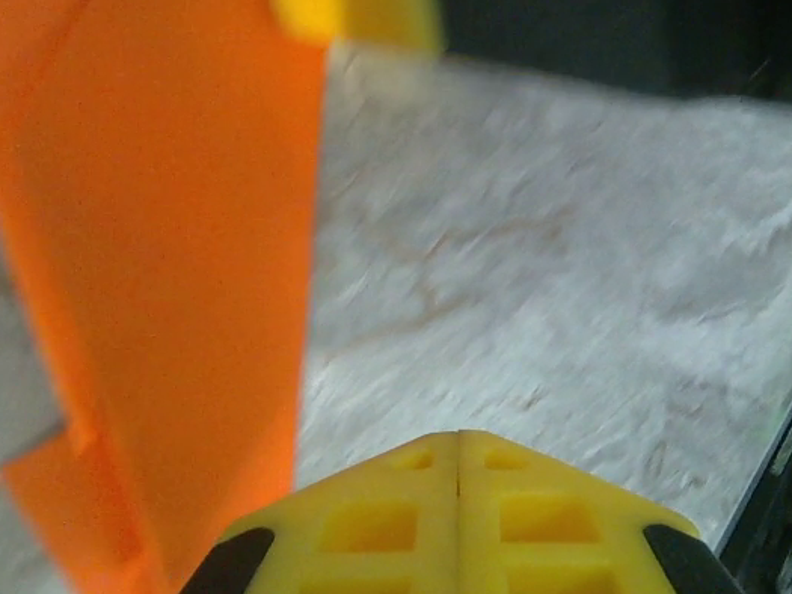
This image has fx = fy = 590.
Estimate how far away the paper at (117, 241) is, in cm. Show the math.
True size ≈ 4.9 cm
Edges: (5, 241), (310, 241)
Size in pixels = 310 - 5 = 305 px
Distance from the camera = focal length × true size / size in pixels = 590 × 4.9 / 305 = 9.5 cm
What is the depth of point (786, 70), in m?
0.083
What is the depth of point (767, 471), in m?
0.320
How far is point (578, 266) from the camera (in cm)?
18.2
